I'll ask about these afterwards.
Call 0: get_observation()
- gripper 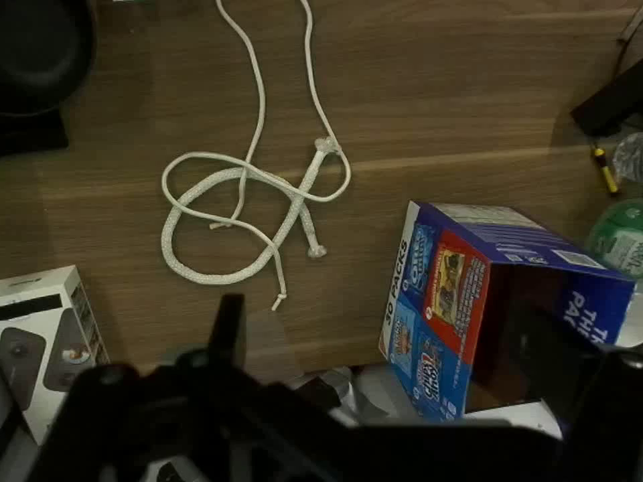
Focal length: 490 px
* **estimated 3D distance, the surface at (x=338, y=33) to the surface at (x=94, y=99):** 0.301 m
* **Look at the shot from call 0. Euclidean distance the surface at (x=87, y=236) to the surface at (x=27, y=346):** 0.157 m
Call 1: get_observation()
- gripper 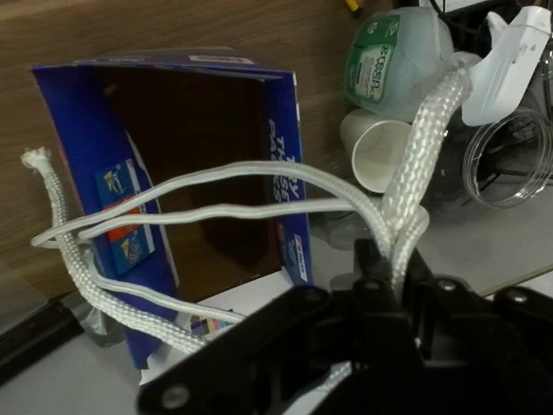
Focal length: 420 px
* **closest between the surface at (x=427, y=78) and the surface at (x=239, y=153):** the surface at (x=427, y=78)
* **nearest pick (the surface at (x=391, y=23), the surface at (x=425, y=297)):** the surface at (x=425, y=297)
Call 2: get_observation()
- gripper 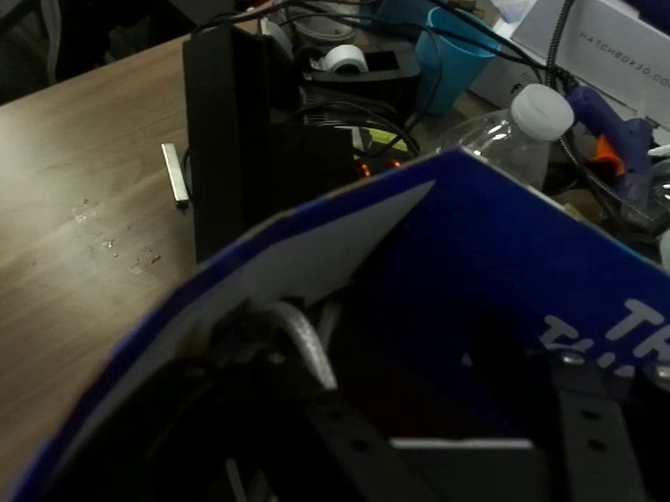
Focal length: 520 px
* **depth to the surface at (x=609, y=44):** 0.533 m
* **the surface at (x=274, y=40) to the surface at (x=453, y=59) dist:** 0.173 m
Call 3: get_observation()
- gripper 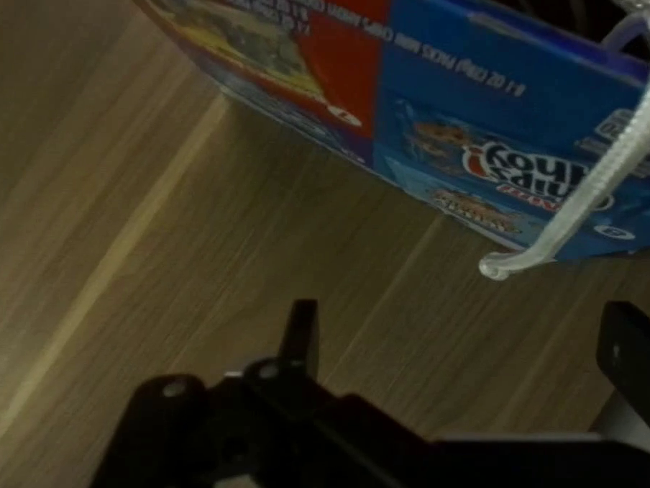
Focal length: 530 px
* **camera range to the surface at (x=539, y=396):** 0.342 m
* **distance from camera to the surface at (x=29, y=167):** 0.365 m
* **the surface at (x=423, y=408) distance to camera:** 0.346 m
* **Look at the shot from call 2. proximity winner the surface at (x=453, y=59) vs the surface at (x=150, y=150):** the surface at (x=150, y=150)
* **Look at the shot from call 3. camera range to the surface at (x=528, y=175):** 0.171 m
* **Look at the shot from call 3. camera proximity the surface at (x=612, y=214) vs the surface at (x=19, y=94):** the surface at (x=612, y=214)
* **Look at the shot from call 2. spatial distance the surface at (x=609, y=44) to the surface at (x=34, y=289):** 0.554 m
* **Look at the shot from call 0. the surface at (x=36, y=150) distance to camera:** 0.567 m
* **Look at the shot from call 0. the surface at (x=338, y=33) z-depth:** 0.594 m
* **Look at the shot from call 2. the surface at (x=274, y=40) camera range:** 0.441 m
